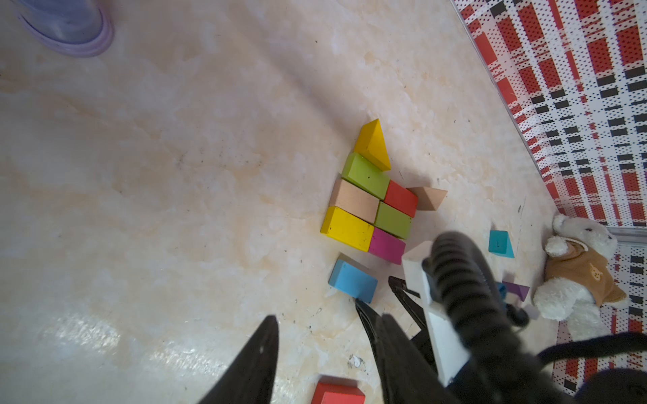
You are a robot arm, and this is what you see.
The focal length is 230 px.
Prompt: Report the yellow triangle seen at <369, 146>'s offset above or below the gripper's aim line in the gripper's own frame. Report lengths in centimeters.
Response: 2.3 centimeters up.

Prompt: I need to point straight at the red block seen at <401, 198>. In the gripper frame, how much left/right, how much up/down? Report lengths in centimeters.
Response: 9.7 centimeters right, 4.4 centimeters down.

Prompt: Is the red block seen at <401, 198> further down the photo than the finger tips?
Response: No.

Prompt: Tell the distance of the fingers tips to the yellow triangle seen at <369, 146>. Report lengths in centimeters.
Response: Around 19.5 centimeters.

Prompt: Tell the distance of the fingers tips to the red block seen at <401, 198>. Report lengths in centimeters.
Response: Around 22.8 centimeters.

